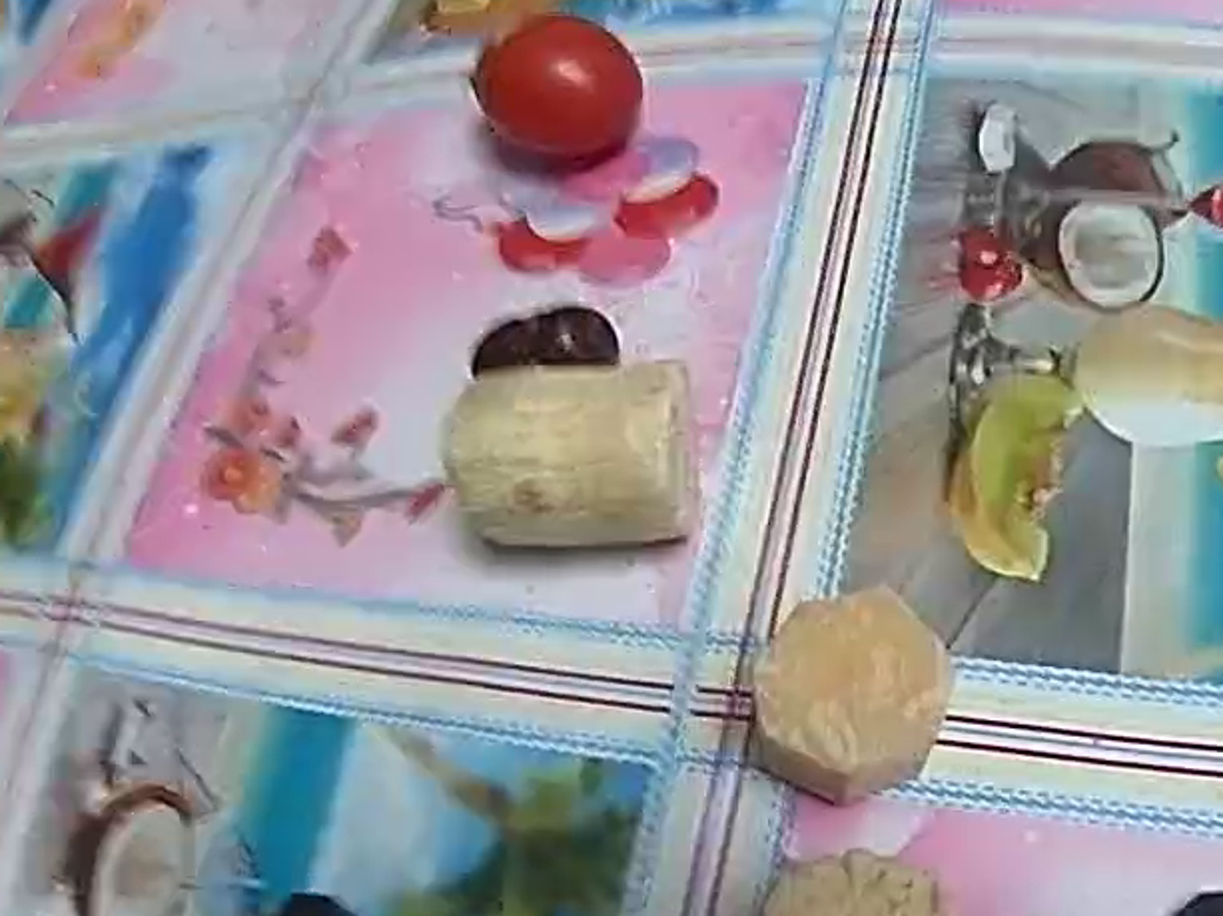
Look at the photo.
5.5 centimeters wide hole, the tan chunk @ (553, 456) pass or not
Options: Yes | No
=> Yes
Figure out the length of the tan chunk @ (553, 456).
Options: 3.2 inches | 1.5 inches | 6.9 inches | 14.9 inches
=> 1.5 inches
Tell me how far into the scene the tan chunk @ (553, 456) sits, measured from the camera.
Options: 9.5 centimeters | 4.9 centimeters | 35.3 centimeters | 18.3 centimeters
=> 18.3 centimeters
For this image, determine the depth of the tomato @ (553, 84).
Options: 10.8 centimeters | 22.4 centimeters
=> 22.4 centimeters
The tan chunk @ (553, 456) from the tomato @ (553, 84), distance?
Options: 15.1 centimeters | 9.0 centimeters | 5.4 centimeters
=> 9.0 centimeters
